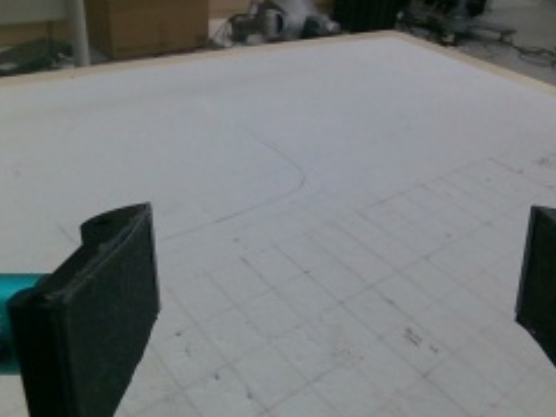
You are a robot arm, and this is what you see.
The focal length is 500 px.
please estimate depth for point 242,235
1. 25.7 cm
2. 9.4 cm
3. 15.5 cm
1.
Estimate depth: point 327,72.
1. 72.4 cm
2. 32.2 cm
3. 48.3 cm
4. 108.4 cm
3.
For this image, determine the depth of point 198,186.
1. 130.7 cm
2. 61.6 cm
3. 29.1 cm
3.
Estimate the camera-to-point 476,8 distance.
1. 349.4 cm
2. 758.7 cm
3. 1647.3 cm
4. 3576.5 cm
1.
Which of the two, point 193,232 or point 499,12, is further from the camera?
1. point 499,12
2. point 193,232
1.
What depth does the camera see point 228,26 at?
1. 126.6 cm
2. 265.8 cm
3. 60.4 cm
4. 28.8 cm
2.
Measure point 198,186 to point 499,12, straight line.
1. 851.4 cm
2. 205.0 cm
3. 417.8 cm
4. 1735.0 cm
3.
